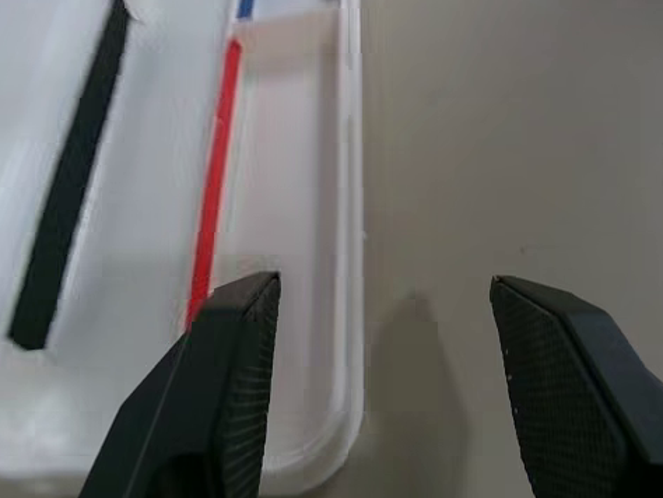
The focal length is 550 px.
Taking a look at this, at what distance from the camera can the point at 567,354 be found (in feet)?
0.229

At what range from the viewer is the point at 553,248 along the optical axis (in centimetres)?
13.7

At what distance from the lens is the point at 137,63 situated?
0.631 feet

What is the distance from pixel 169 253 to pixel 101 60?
72 mm

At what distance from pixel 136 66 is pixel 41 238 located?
0.075 metres

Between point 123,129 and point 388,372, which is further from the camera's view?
point 123,129

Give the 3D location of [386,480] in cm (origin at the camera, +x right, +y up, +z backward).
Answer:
(1.2, -4.9, -11.6)

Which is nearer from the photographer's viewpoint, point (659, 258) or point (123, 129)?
point (659, 258)

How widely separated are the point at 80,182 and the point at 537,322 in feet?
0.445

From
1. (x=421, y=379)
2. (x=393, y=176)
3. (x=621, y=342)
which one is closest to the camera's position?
(x=621, y=342)

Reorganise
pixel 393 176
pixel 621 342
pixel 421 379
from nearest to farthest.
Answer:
pixel 621 342 < pixel 421 379 < pixel 393 176

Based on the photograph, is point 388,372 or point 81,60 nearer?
point 388,372

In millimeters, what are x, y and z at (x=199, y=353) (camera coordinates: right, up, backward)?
(-17, -13, -71)

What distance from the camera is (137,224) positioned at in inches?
6.26

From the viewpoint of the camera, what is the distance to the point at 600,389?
0.064 m

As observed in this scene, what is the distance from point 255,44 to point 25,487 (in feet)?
0.472

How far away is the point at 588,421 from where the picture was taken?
0.212ft

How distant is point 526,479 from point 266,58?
0.485ft

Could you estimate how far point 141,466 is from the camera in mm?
59

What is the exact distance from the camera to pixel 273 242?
0.149 metres

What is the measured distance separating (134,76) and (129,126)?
0.023 metres

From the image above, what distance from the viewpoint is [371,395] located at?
0.125 meters

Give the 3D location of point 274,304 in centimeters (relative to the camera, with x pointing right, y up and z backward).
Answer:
(-1.1, -1.0, -10.4)
